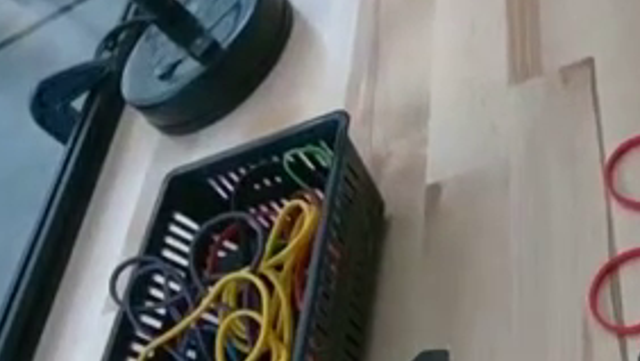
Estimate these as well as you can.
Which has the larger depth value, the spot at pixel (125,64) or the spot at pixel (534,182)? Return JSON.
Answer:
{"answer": "spot at pixel (125,64)"}
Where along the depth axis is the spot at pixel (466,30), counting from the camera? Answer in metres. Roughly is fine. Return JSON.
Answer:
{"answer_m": 0.39}
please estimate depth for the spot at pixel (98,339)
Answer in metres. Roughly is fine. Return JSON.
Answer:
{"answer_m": 0.44}
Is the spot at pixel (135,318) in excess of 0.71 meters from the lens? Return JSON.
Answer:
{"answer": false}
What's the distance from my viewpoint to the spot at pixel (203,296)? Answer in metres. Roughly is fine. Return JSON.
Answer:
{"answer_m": 0.35}
